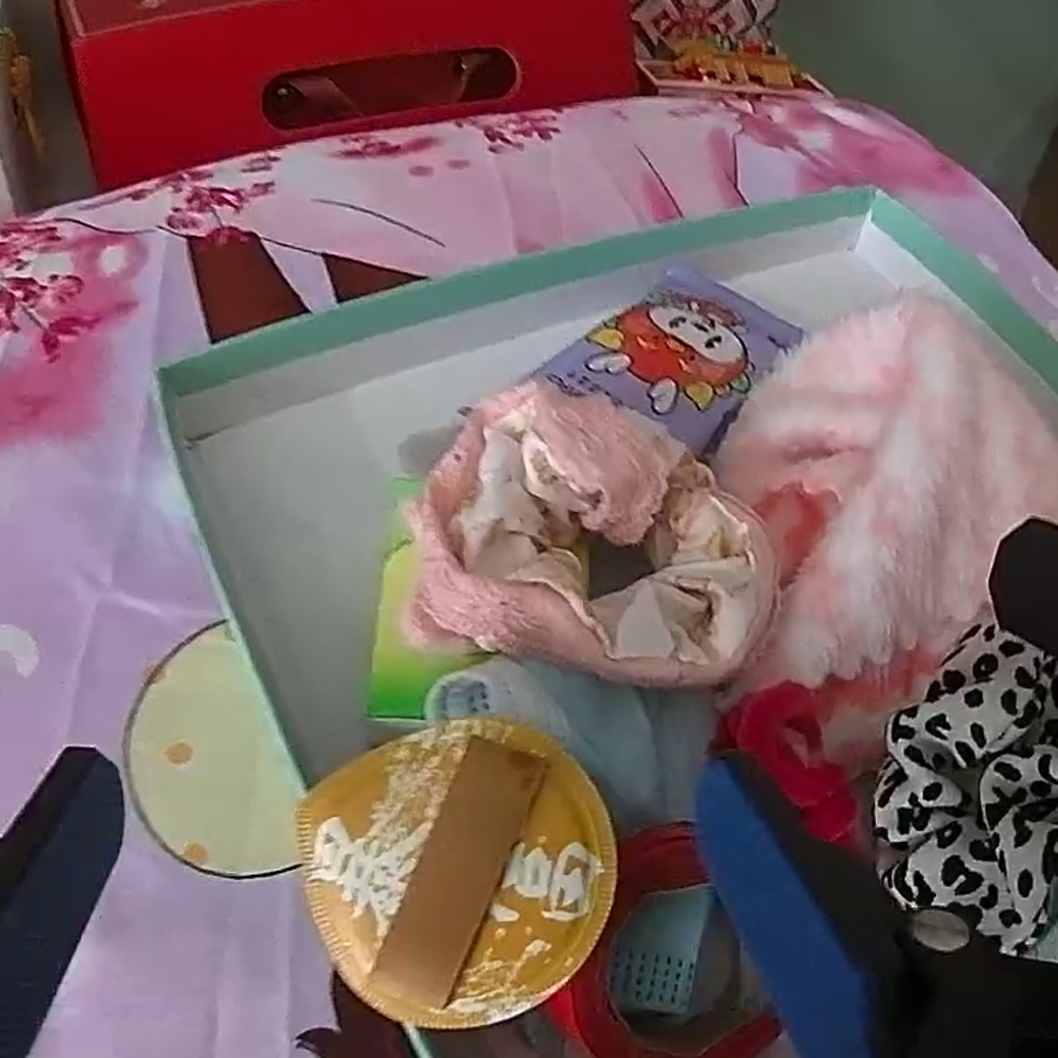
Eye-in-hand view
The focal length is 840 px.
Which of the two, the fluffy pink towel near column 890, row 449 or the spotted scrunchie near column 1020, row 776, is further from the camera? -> The fluffy pink towel
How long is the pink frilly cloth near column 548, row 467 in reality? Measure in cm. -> 8 cm
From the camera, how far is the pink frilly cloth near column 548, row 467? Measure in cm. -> 16 cm
